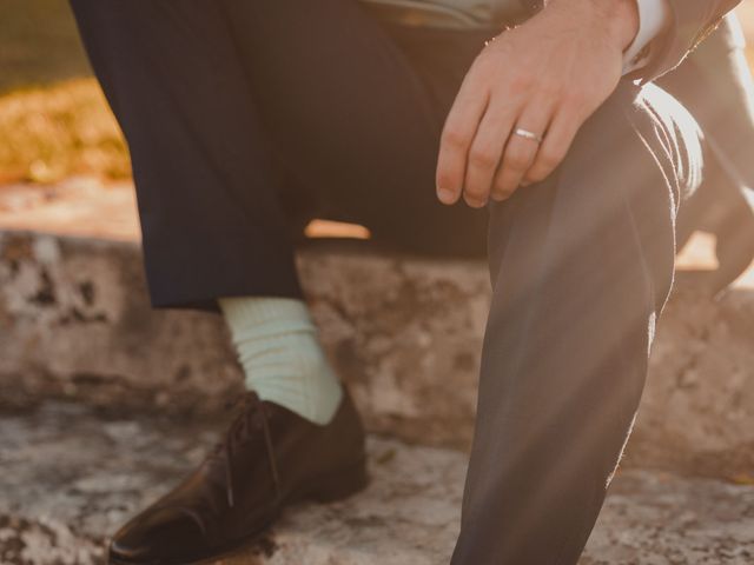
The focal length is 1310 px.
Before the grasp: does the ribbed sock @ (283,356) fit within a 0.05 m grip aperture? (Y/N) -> N
